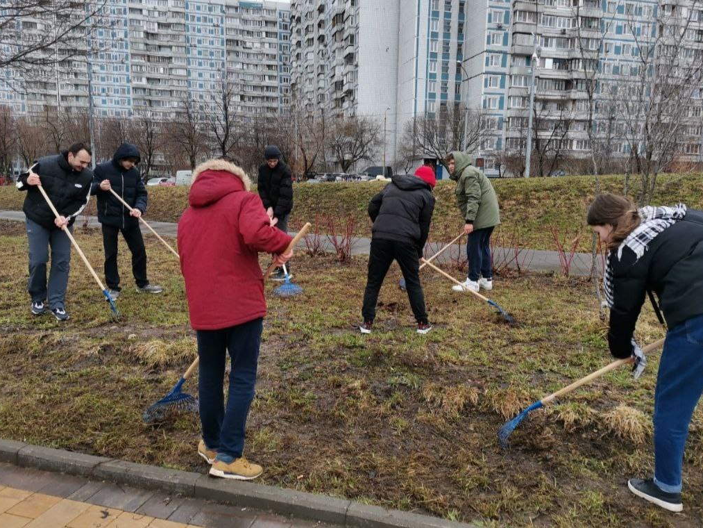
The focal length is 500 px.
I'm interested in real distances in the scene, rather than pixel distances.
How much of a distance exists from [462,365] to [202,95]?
75.8 metres

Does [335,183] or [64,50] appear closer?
[64,50]

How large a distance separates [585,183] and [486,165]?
31.9m

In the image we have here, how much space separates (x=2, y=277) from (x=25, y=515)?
622 cm

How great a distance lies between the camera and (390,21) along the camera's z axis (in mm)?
55566

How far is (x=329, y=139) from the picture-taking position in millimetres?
38136

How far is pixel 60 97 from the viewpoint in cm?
7108

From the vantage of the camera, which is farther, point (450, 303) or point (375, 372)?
point (450, 303)

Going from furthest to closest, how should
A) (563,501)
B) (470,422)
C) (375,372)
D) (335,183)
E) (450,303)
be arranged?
1. (335,183)
2. (450,303)
3. (375,372)
4. (470,422)
5. (563,501)

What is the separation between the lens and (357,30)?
55.8 m

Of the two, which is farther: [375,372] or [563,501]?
[375,372]

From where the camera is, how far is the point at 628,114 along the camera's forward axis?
17.6ft

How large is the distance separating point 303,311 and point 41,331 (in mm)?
2674

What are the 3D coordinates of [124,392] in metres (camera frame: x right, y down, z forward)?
(-1.69, 0.96, 3.72)

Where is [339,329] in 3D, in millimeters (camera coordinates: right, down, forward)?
(-129, 681, 5188)

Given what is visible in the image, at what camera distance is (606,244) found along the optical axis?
256 centimetres

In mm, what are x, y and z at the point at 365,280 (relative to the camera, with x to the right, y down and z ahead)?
(212, 247, 7561)

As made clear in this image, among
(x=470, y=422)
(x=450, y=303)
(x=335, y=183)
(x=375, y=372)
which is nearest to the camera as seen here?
(x=470, y=422)

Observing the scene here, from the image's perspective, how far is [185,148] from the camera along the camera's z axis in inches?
1385

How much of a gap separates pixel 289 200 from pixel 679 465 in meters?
5.57

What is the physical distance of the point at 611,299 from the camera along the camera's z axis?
259 centimetres

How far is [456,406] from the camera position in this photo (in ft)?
11.3

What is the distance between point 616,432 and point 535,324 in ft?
7.36
